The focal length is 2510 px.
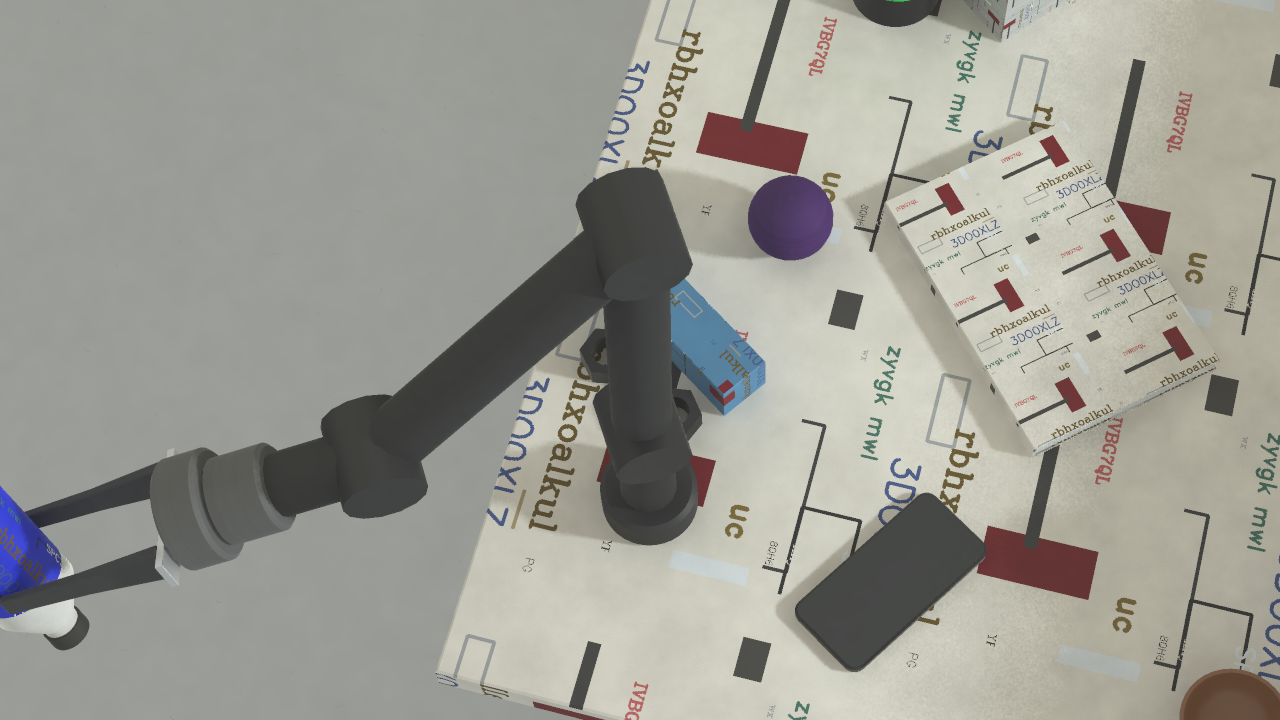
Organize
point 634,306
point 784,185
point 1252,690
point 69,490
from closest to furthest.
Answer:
point 634,306, point 1252,690, point 784,185, point 69,490

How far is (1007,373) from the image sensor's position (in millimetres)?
1977

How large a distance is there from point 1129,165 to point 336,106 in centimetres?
110.5

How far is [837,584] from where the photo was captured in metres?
1.920

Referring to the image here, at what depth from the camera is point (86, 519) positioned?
2672 millimetres

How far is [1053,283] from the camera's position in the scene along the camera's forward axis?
2.008 m

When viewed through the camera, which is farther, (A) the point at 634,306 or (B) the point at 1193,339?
(B) the point at 1193,339

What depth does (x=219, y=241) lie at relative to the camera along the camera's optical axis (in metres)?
2.804

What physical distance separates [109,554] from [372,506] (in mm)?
1089

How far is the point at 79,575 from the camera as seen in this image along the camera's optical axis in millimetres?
1668

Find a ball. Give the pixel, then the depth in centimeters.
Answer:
[790,217], 198.9 centimeters

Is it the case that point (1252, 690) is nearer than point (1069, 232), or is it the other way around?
point (1252, 690)

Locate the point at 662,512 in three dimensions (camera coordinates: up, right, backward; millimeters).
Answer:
(-117, 17, -1922)

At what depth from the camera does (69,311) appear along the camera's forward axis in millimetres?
2775

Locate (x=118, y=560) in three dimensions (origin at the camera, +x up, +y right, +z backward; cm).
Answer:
(-13.3, -34.5, -165.9)

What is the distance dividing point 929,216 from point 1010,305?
10.2 cm

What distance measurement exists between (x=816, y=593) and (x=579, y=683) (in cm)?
19.3

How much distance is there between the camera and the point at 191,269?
9.156 feet

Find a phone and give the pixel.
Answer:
[890,582]
